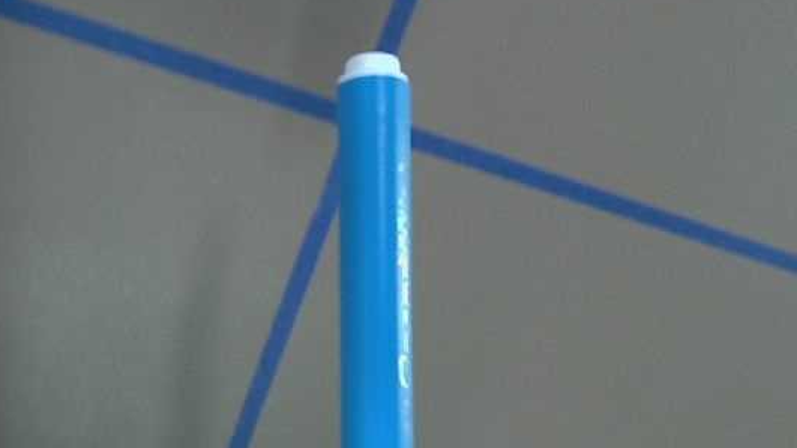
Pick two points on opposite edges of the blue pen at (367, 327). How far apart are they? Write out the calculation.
Physical size ≈ 1.4 cm
Endpoints: (340, 328), (412, 327)
Size in the image = √((412 - 340)² + (328 - 327)²) = 72 px
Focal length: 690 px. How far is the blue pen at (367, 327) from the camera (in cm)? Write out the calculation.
Depth = focal length · physical size / size in the image = 690 · 1.4 / 72 = 13.4 cm
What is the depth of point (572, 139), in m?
0.334
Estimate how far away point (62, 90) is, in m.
0.274
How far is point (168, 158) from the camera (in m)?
0.292
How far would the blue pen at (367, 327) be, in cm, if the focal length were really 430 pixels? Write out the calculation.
Depth = focal length · physical size / size in the image = 430 · 1.4 / 72 = 8.4 cm
